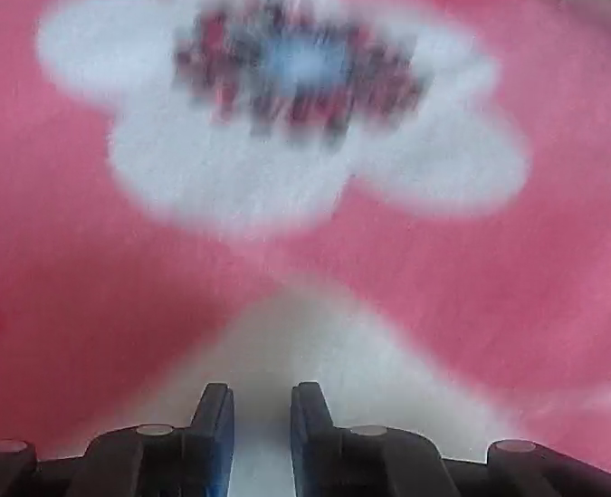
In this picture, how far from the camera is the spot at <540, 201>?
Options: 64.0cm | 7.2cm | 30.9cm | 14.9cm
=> 30.9cm
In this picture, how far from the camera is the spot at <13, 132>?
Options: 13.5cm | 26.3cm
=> 26.3cm
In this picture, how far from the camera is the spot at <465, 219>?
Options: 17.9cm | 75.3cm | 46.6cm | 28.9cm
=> 28.9cm
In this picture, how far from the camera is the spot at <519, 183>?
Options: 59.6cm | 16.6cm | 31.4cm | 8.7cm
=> 31.4cm
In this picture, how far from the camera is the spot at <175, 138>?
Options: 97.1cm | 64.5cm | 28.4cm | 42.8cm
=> 28.4cm
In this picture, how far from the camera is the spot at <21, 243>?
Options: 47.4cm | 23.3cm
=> 23.3cm
